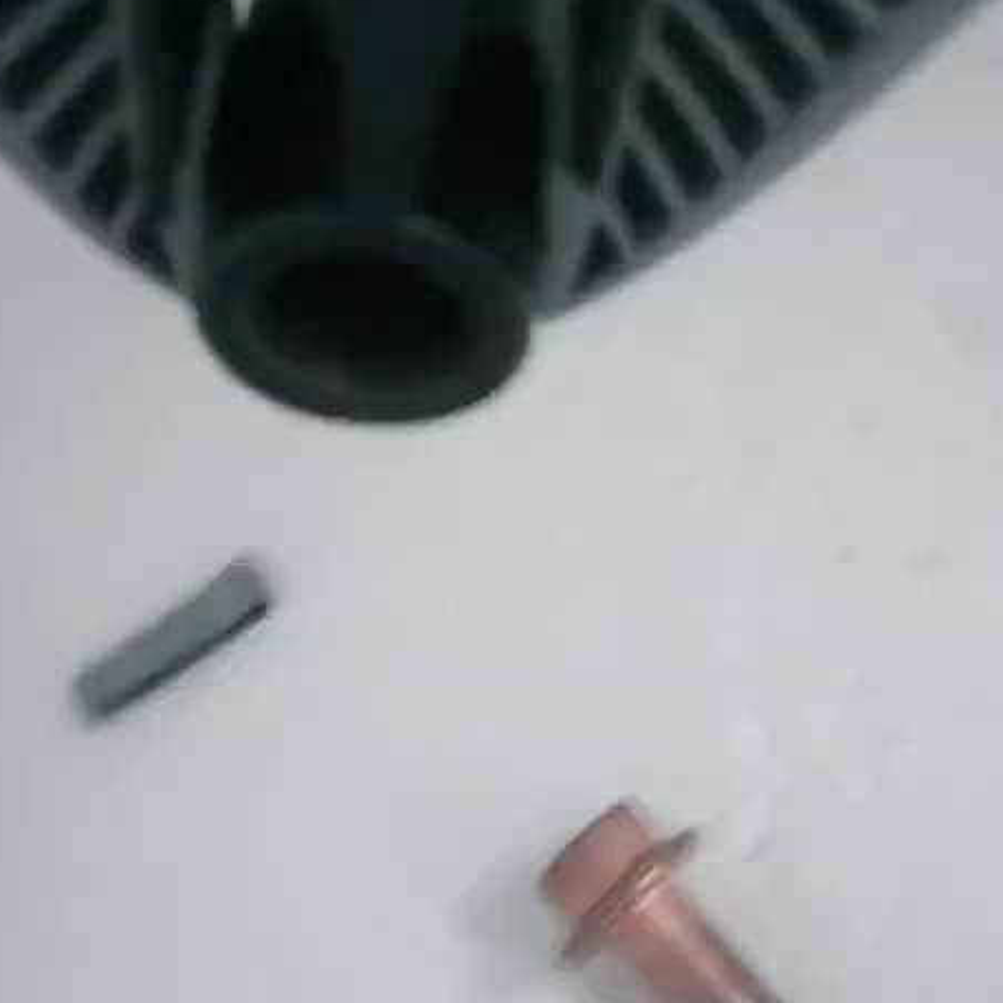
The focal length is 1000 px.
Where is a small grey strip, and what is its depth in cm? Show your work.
Pixel: (174, 641)
Edge pixels: (78, 709), (265, 578)
Size in the image = sqrt((265 - 78)**2 + (709 - 578)**2) = 228 px
Actual size ~ 5.6 cm
Depth = focal length * actual size / size in the image = 1000 * 5.6 / 228 = 24.6 cm
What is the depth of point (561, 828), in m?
0.275
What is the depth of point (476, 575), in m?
0.259
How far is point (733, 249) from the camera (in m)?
0.254
